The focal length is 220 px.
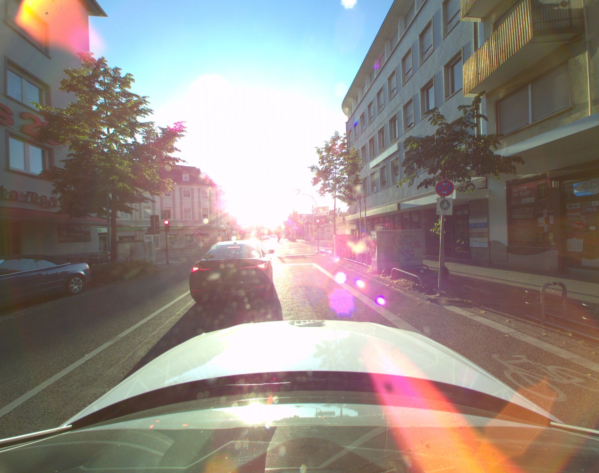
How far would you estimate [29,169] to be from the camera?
10312 millimetres

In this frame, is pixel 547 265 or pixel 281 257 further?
pixel 281 257

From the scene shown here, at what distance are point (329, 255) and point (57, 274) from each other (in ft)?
44.5

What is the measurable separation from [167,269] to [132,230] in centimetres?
2927

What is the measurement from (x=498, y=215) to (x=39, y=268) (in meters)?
15.4

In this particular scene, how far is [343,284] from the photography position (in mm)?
7083

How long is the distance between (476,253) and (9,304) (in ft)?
50.6

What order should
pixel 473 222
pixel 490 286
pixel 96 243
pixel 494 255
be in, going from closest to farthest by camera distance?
pixel 490 286 < pixel 494 255 < pixel 473 222 < pixel 96 243

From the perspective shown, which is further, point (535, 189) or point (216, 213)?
point (216, 213)

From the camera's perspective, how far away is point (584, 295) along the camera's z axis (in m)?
4.89

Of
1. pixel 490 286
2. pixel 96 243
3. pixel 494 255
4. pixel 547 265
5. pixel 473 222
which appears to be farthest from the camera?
pixel 96 243

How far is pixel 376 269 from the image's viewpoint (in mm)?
8926

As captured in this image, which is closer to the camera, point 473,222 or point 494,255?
point 494,255

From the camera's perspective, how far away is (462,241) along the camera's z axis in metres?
12.9

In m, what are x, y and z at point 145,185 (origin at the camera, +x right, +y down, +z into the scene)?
(-6.84, -2.14, 9.68)

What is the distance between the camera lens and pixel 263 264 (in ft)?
16.6

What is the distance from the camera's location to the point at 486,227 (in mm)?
9435

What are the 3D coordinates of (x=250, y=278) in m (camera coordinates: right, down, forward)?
(-1.12, 0.90, 4.73)

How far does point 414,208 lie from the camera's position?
43.2ft

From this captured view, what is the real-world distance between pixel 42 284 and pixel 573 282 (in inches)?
555

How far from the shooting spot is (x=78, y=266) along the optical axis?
7290 mm

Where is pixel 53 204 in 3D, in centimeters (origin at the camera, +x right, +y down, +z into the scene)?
(-1235, -149, 1105)

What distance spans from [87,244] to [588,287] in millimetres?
20962
